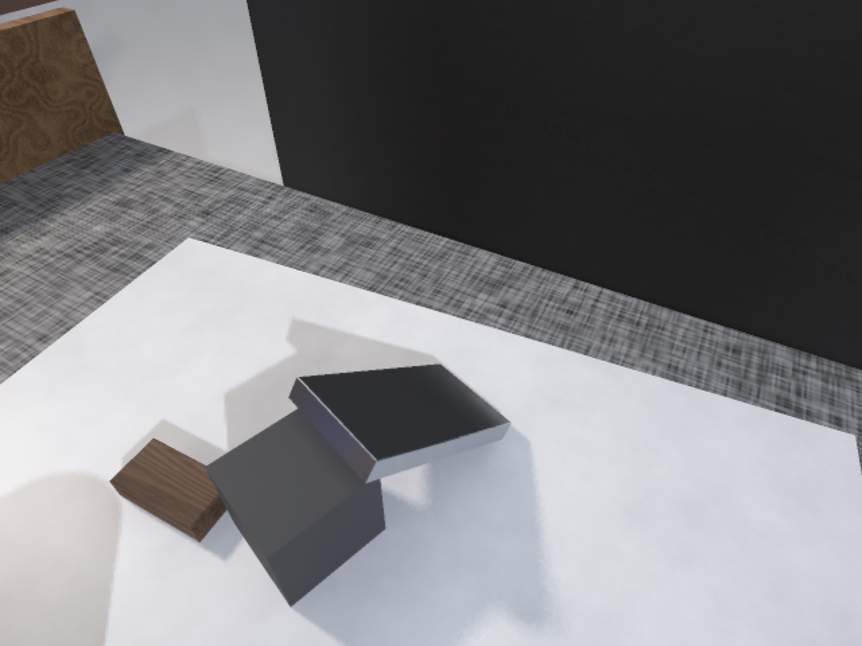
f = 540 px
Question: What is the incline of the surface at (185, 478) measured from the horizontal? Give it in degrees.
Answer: 0 degrees

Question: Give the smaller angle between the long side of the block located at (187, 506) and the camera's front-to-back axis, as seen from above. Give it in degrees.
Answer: 64 degrees

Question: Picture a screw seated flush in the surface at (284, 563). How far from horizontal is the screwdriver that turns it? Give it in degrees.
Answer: 0 degrees

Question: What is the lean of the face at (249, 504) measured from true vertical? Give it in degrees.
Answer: 90 degrees

